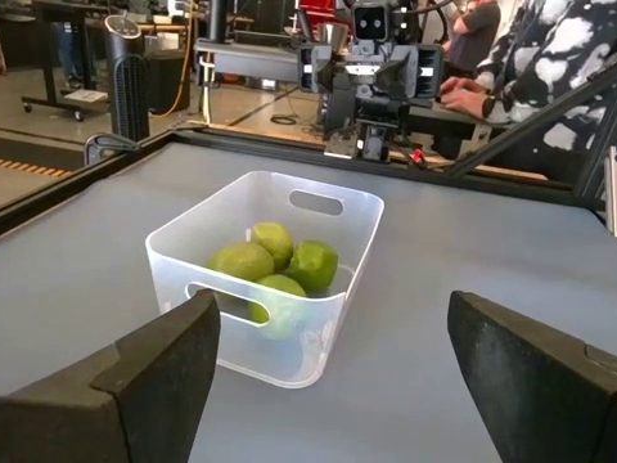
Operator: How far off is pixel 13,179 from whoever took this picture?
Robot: Pixel 13,179 sits about 260cm away.
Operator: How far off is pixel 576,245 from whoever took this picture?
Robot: Pixel 576,245 sits about 56cm away.
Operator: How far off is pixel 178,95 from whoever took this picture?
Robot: Pixel 178,95 sits about 492cm away.
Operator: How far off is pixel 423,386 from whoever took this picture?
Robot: Pixel 423,386 sits about 30cm away.
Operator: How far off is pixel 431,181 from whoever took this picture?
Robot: Pixel 431,181 sits about 72cm away.
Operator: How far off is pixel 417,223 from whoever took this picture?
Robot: Pixel 417,223 sits about 56cm away.
